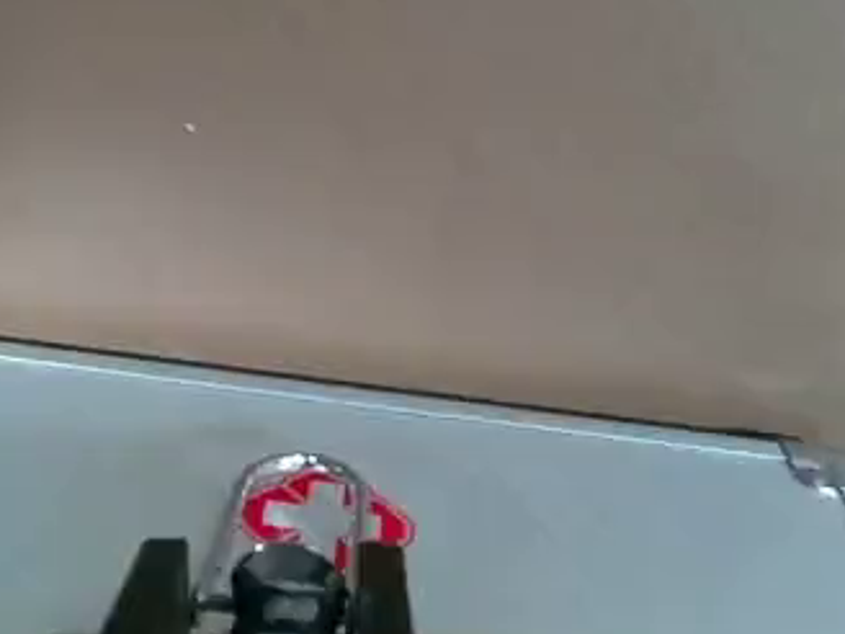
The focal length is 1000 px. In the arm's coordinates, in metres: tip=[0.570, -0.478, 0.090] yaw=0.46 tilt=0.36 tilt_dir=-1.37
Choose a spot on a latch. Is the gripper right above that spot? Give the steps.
Latch: pixel (276, 599)
Spot straight below the gripper: (276, 596)
Gap right in the image: about 0.002 m
Gap up in the image: about 0.009 m
Image right, in the arm's axes = (cos(yaw), sin(yaw)) = (cos(0.46), sin(0.46)) = (0.896, 0.444)
Image up, in the arm's axes = (-sin(yaw), cos(yaw)) = (-0.444, 0.896)
Move = gap right * image right + gap up * image up = 0.002 * (0.896, 0.444) + 0.009 * (-0.444, 0.896) = (-0.002, 0.009) m
Goal = tip + move = (0.570, -0.478) + (-0.002, 0.009) = (0.568, -0.469) m
Length of the move = sqrt((-0.002)^2 + 0.009^2) = 0.009 m
Lined up (within 0.02 m)? 0.009 < 0.02, so yes
